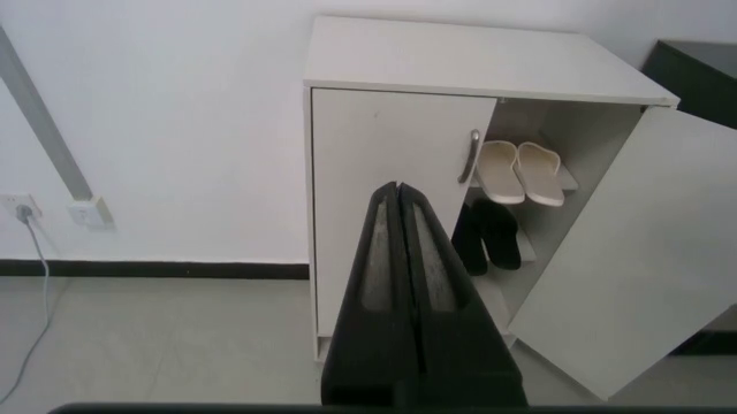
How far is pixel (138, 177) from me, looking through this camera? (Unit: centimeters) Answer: Close to 84.6 centimeters.
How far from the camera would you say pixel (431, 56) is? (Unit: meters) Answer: Estimated at 0.529 meters.
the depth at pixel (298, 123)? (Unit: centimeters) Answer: That's 77.5 centimeters.
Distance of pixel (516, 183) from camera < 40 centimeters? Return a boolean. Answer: False
